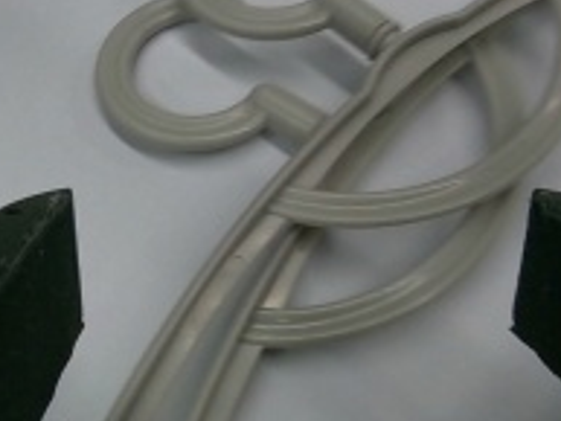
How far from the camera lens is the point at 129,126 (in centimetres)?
18.8

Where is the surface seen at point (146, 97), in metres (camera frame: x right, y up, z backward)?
(-0.043, 0.036, -0.198)

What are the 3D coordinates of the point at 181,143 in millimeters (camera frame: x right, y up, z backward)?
(-29, 20, -185)

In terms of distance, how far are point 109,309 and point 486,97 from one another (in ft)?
0.430

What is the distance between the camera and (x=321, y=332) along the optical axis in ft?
0.527

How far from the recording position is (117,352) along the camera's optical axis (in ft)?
0.538

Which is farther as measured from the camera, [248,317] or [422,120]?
[422,120]

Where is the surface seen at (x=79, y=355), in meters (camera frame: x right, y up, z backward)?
(-0.053, -0.038, -0.163)

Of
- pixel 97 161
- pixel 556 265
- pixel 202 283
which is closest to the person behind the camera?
pixel 556 265

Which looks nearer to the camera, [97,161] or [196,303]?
[196,303]

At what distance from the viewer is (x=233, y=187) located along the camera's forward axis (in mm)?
185

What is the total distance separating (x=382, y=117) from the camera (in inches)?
7.39

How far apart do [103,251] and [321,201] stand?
6.3cm

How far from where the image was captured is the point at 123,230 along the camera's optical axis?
0.178m

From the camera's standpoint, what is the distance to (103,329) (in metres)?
0.166

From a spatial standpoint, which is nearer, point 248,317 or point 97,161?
point 248,317

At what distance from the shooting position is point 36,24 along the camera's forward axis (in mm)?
209

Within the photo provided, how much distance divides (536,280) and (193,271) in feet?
0.330

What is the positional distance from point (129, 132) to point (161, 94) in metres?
0.019

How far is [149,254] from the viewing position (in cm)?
17.6

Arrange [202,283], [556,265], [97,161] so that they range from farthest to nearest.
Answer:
1. [97,161]
2. [202,283]
3. [556,265]

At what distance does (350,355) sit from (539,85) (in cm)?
10.7

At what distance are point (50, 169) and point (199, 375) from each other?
7.6 cm
